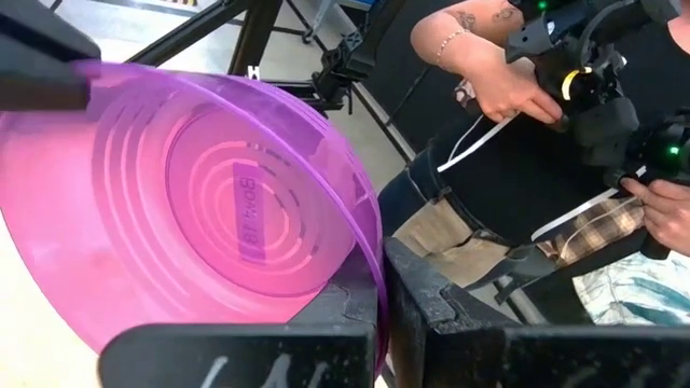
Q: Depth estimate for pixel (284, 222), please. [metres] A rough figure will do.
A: About 0.14 m
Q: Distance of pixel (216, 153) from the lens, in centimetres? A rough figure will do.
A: About 14 cm
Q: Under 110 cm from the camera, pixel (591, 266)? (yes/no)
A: No
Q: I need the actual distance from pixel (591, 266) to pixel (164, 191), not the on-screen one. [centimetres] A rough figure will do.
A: About 191 cm
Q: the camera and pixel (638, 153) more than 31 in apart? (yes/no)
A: No
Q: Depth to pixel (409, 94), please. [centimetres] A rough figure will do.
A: About 251 cm
